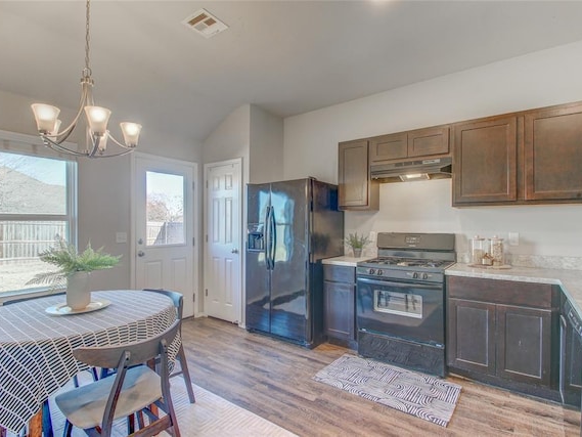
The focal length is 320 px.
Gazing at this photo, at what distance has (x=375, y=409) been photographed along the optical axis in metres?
2.28

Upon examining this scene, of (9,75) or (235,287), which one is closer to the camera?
(9,75)

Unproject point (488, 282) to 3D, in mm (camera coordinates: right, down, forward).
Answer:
(1541, 504, 2528)

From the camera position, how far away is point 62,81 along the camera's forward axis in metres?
2.93

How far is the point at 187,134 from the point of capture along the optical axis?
4257 mm

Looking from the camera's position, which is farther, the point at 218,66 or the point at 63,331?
the point at 218,66

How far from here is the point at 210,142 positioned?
4.42 m

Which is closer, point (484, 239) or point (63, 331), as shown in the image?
point (63, 331)

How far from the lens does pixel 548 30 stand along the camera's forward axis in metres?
2.60

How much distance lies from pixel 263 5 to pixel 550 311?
304cm

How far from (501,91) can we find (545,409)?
8.74 ft

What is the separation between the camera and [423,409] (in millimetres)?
2262

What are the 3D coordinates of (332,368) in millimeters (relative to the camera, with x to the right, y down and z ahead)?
(378, 1370, 2897)

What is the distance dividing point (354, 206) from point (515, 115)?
5.31 feet

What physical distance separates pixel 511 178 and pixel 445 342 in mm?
1489

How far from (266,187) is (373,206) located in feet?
4.06

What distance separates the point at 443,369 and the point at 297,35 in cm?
308

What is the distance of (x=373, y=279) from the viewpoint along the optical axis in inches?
120

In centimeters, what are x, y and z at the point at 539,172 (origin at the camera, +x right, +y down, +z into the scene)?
(201, -37, 263)

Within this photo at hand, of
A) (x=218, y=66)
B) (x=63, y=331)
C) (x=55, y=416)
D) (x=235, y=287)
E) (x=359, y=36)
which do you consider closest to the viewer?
(x=63, y=331)

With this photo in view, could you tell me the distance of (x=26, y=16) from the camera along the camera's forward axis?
2.37m

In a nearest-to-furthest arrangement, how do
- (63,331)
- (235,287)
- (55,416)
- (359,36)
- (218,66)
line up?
(63,331) → (55,416) → (359,36) → (218,66) → (235,287)

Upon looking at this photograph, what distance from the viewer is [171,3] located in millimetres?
2295
